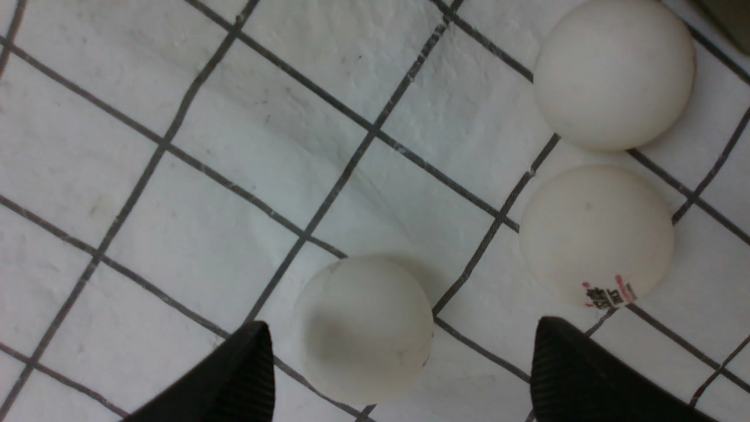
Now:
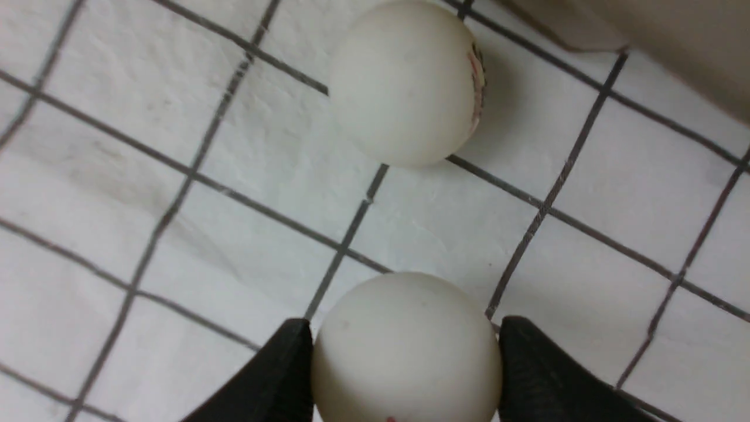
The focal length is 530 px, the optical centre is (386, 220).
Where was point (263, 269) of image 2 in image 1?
[427, 228]
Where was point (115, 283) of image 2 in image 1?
[289, 228]
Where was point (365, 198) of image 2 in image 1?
[529, 170]
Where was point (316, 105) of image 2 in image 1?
[497, 74]
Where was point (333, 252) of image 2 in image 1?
[491, 219]
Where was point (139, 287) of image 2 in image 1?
[312, 234]
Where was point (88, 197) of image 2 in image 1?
[274, 142]
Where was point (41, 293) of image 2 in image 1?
[219, 228]
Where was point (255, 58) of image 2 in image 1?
[451, 23]
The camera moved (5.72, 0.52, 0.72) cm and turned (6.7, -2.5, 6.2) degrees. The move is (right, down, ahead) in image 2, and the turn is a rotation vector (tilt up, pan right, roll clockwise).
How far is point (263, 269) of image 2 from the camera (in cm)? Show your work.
In image 1: (427, 228)
Lens distortion: small
Without the rotation = (427, 228) rotated by (-6.7, 2.5, -6.2) degrees = (455, 285)
Parallax in x = 455 − 263 = 192 px
Pixels from centre = 455 − 386 = 69 px
Depth = (focal length × move right − pixels from centre × move ahead) ÷ parallax = (530 × 5.72 − 69 × 0.72) ÷ 192 = (3031.6 − 49.68) ÷ 192 = 2981.92 ÷ 192 = 15.5 cm
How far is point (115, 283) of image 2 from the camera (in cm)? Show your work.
In image 1: (289, 228)
Lens distortion: small
Without the rotation = (289, 228) rotated by (-6.7, 2.5, -6.2) degrees = (317, 299)
Parallax in x = 317 − 115 = 202 px
Pixels from centre = 317 − 386 = -69 px
Depth = (focal length × move right − pixels from centre × move ahead) ÷ parallax = (530 × 5.72 − (-69) × 0.72) ÷ 202 = (3031.6 − (-49.68)) ÷ 202 = 3081.28 ÷ 202 = 15.3 cm
